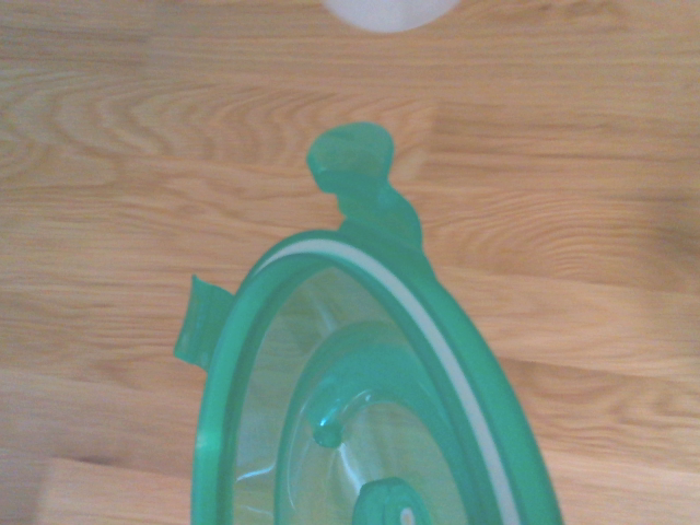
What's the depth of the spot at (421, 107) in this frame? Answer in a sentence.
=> From the viewpoint of this photo, the spot at (421, 107) is 40.9 cm away.
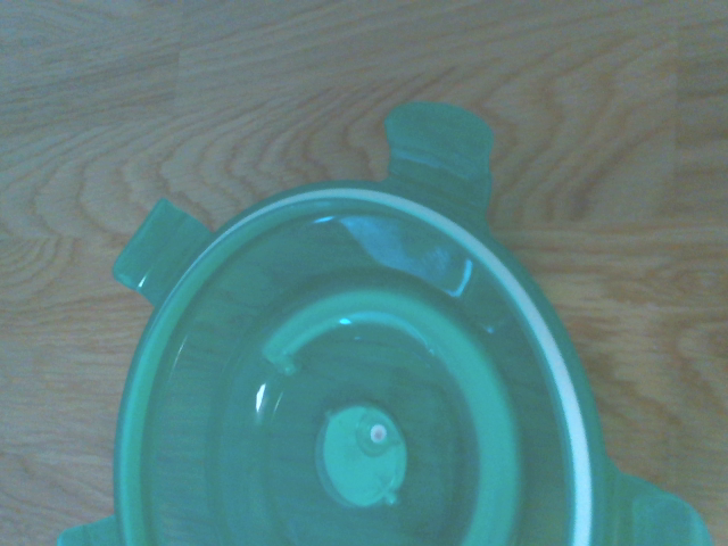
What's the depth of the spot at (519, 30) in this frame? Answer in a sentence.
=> From the viewpoint of this photo, the spot at (519, 30) is 20.3 cm away.
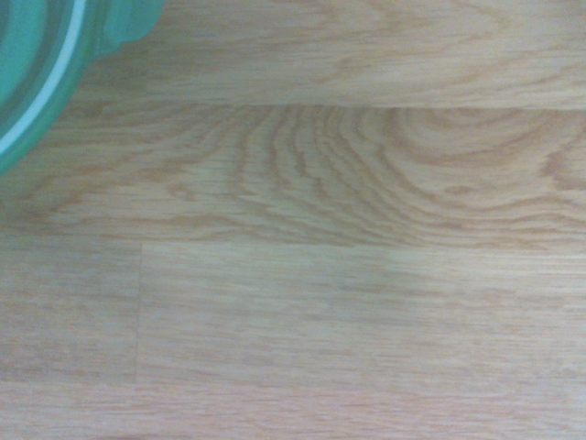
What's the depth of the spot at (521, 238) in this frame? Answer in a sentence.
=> From the viewpoint of this photo, the spot at (521, 238) is 19.7 cm away.
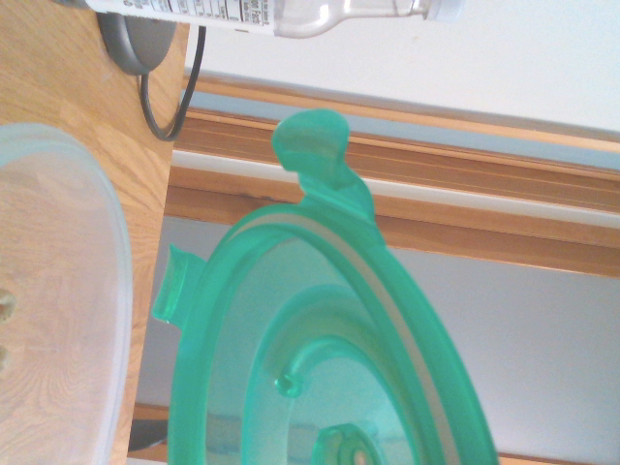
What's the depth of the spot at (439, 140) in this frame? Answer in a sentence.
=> From the viewpoint of this photo, the spot at (439, 140) is 162.3 cm away.
